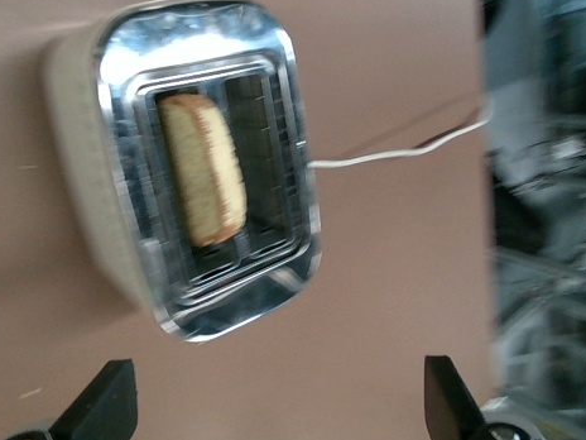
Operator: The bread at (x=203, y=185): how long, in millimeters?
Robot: 100
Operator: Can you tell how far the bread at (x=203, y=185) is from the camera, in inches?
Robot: 12.6
